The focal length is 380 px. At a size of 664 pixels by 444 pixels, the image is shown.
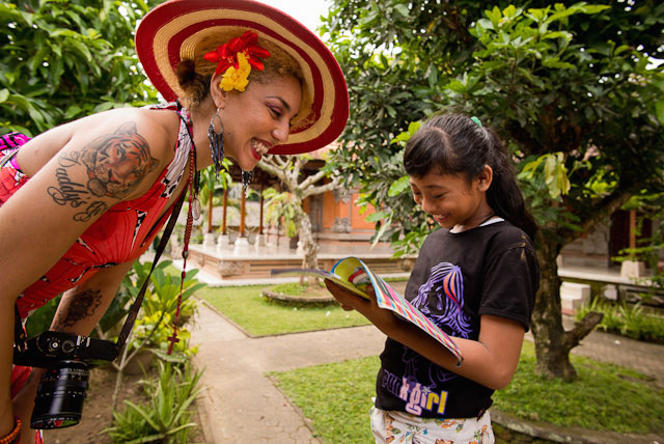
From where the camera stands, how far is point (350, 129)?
11.1ft

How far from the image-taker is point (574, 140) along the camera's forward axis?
10.9ft

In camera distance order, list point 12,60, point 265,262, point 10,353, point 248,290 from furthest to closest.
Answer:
point 265,262, point 248,290, point 12,60, point 10,353

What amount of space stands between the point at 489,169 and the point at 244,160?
0.83 meters

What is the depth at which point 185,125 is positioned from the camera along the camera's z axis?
3.84ft

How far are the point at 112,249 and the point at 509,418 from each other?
3.19 meters

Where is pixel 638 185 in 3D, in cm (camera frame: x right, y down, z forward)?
(278, -33, 340)

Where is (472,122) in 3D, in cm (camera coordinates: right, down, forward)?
(51, -36, 136)

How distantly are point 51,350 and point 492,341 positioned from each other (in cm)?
126

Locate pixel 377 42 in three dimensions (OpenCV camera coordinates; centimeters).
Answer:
(39, -155, 324)

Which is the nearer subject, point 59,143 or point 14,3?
point 59,143

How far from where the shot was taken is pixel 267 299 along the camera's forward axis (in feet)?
28.7

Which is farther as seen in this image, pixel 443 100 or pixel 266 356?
pixel 266 356

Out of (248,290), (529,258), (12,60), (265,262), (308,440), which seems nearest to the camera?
(529,258)

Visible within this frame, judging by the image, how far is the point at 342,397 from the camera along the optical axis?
12.6ft

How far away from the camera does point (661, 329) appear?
6.70 metres

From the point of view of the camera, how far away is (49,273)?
1.12 m

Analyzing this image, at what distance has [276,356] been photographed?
5078mm

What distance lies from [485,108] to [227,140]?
6.65 feet

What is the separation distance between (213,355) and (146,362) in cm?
115

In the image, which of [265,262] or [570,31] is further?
[265,262]

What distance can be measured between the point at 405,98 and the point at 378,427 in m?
2.64

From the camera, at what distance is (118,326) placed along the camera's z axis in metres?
3.66
